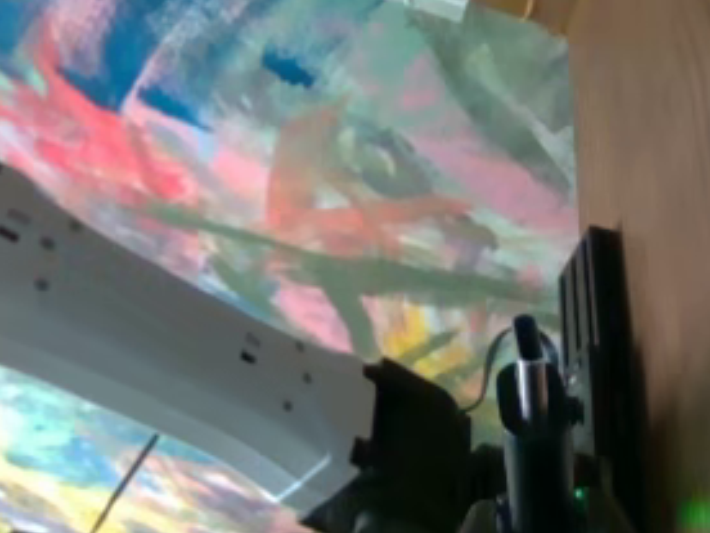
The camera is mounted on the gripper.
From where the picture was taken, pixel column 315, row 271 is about 123 cm away.
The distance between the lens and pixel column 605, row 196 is 60 cm.
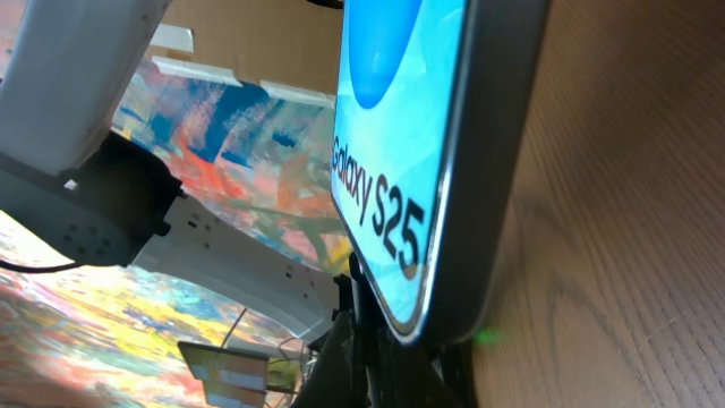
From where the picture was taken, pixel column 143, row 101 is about 89 cm away.
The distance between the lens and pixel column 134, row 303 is 168 cm.
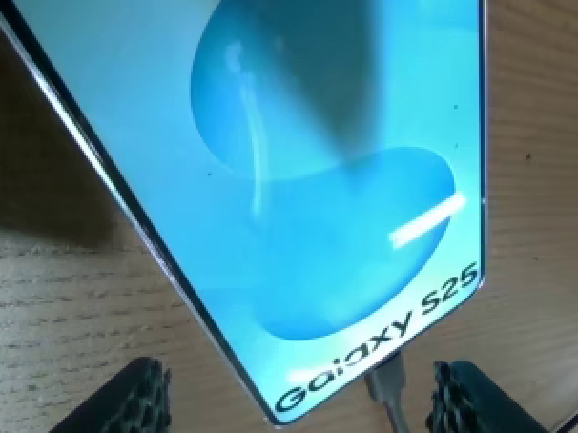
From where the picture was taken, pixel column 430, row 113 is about 12 cm away.
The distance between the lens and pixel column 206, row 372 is 14 cm.
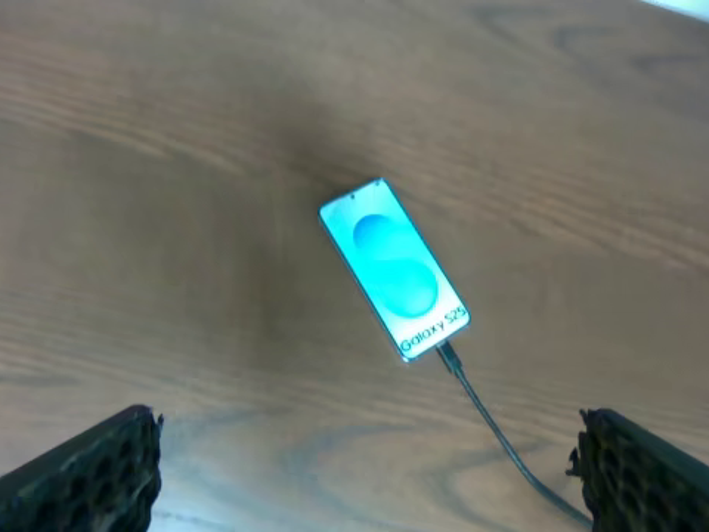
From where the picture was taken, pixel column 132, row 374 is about 34 cm away.
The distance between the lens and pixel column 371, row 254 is 39 cm.
